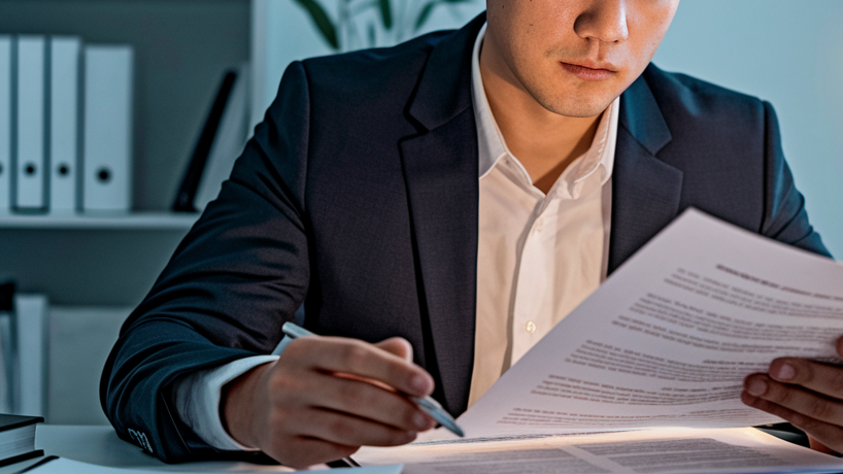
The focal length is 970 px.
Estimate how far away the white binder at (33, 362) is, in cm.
207.2
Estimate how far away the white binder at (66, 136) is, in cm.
203.9
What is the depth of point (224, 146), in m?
2.139
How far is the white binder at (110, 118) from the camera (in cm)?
205.5
